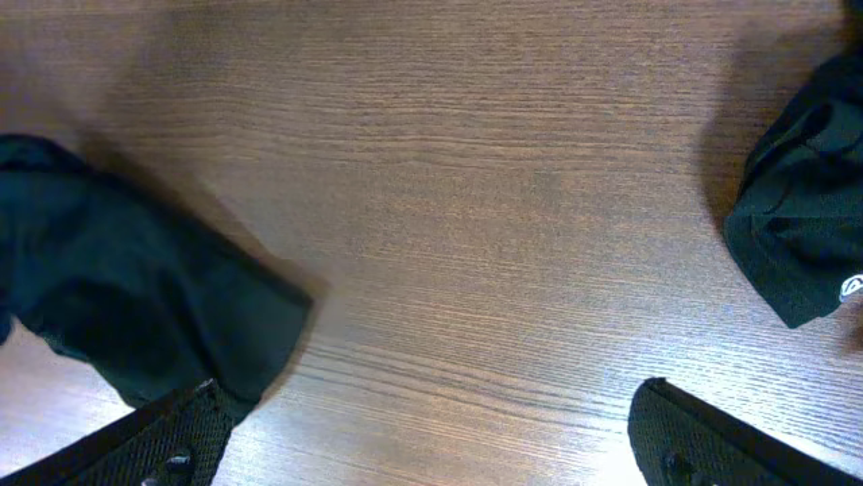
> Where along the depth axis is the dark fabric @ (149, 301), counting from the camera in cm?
32.7 centimeters
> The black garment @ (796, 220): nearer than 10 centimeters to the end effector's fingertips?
no
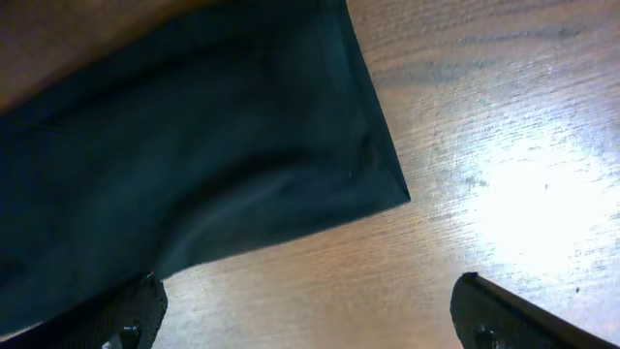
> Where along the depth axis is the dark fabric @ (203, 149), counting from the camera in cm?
16.9 centimeters
